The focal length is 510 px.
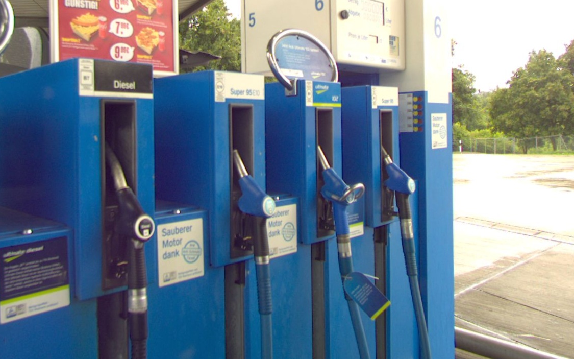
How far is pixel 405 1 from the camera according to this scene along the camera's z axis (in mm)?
2125

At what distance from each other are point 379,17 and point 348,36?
21 cm

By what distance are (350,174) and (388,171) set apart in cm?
250

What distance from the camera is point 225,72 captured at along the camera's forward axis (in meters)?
1.59

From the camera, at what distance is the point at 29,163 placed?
2.24 meters

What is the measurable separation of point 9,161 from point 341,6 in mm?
1554

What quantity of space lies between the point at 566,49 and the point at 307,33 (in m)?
62.6

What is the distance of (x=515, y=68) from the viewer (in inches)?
2119

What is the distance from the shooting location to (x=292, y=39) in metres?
1.79

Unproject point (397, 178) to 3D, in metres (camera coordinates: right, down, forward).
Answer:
(3.56, -0.07, 17.32)

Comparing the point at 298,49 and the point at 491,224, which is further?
the point at 491,224

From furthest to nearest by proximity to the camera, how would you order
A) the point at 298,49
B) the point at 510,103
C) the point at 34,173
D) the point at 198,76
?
the point at 510,103 > the point at 34,173 > the point at 298,49 > the point at 198,76

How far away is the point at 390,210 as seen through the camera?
407 inches

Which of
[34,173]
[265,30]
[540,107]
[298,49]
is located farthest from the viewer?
[540,107]

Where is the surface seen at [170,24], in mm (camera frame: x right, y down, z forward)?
(-359, -458, 1497)

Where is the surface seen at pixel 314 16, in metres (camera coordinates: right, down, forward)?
(0.10, -0.60, 1.93)

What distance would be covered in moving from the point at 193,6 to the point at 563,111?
5770 centimetres

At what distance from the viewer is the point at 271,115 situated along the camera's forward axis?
153 cm

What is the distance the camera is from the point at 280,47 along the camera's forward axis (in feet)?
5.97

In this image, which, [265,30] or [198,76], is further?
[265,30]

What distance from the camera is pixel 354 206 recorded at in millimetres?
10798

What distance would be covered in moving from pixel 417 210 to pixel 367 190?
3.15 metres
